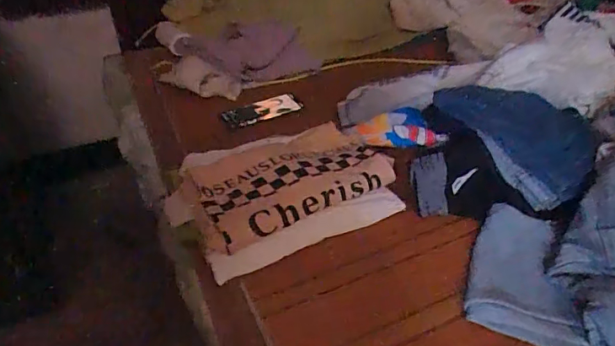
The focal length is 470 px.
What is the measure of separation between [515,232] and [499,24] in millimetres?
722

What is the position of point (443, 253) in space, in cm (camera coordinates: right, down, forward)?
(17.8, 10.5, 61.6)

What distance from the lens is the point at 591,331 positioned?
46.6cm

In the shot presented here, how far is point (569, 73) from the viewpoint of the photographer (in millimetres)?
768

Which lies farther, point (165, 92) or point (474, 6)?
point (474, 6)

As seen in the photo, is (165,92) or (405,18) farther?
(405,18)

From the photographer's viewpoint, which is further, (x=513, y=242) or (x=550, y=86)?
(x=550, y=86)

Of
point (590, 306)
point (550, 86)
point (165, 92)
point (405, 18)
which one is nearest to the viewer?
point (590, 306)

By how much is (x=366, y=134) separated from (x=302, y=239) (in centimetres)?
26.0

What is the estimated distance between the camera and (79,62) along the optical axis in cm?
115.1

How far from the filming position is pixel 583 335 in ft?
1.54

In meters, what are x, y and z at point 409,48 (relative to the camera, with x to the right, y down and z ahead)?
(0.243, -0.298, 1.128)

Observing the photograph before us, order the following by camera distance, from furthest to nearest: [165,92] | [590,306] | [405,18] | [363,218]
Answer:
[405,18] → [165,92] → [363,218] → [590,306]

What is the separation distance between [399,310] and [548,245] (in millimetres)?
205

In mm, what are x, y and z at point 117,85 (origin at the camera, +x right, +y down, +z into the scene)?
(-443, -203, 1096)

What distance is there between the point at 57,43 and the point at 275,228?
32.51 inches

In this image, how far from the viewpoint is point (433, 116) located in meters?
0.77

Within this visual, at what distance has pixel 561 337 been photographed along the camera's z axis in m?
0.48

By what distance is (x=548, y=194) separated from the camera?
0.61 metres

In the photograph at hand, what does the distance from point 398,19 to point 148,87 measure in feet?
2.05

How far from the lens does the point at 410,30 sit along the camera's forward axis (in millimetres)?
1229

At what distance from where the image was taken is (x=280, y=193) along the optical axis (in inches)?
25.10

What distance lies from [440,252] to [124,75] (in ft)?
2.72
